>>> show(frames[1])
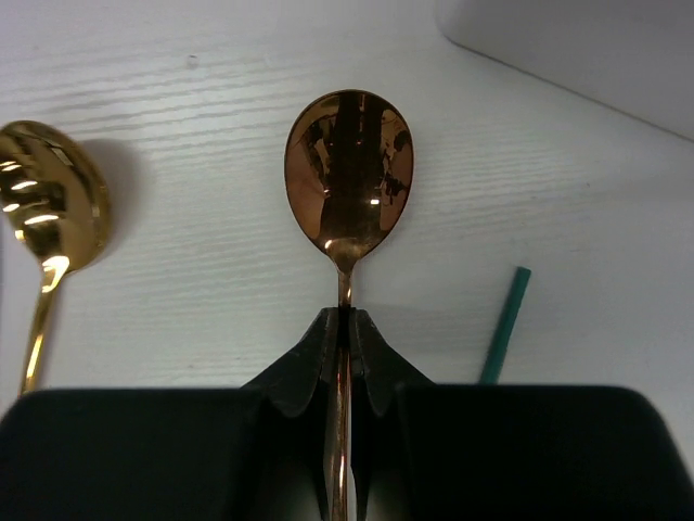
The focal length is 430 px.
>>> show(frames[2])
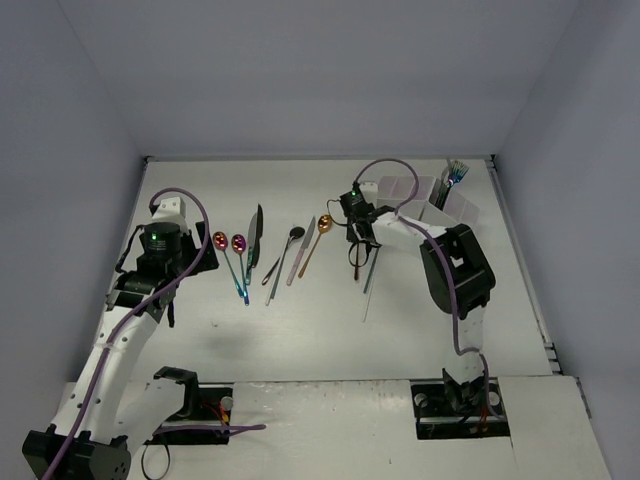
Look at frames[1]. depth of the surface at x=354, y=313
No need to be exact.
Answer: 14 cm
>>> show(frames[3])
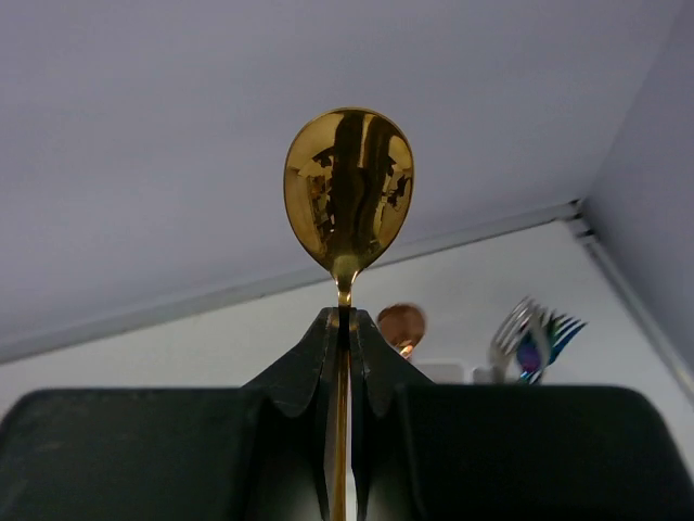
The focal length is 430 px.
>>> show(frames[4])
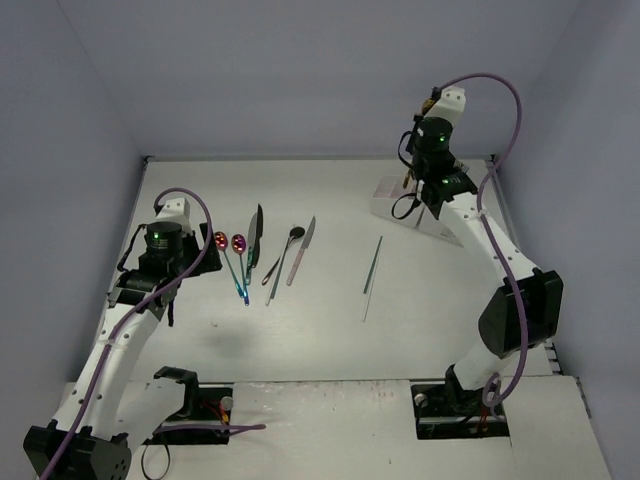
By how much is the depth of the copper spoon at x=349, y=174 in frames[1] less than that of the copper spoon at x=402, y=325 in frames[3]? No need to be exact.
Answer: 18 cm
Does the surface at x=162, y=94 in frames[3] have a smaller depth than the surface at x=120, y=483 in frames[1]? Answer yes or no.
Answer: No
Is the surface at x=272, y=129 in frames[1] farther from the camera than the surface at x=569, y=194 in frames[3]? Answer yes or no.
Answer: No
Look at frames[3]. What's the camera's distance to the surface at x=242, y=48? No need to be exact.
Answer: 33 cm
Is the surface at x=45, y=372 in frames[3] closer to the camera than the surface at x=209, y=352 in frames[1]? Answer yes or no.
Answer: No
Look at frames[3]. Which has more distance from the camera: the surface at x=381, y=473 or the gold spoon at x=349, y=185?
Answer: The gold spoon at x=349, y=185
